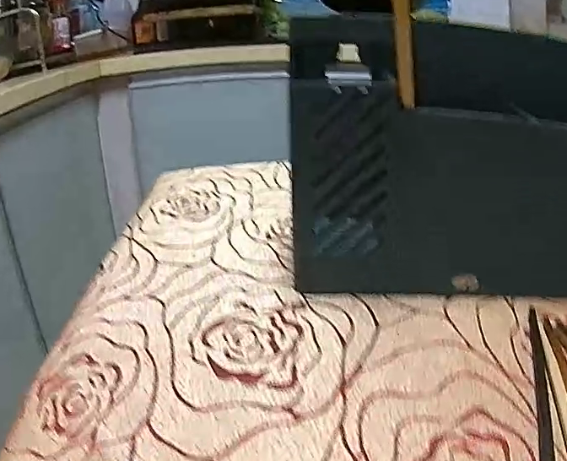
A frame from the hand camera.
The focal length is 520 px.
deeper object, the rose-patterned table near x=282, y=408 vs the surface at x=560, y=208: The surface at x=560, y=208.
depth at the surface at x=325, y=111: 26.6 cm.
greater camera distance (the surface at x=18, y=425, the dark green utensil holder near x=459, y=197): The dark green utensil holder near x=459, y=197.
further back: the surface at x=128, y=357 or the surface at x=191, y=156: The surface at x=191, y=156.
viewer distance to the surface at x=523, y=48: 28.0 cm.
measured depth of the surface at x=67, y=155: 99.6 cm.
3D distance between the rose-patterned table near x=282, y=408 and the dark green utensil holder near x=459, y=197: 15.1 cm.
